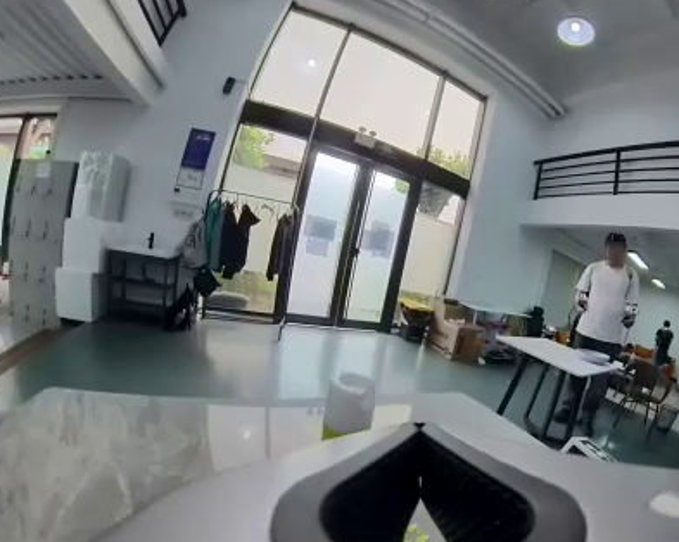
Prompt: Which of these two is further from the camera: the spot at (379, 278), the spot at (317, 404)?
Response: the spot at (379, 278)

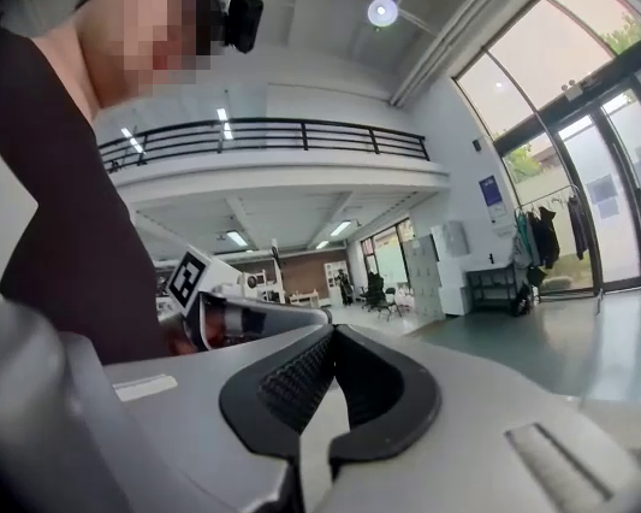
Prompt: Which of these two is further from the camera: the spot at (167, 233), the spot at (462, 153)?
Response: the spot at (167, 233)

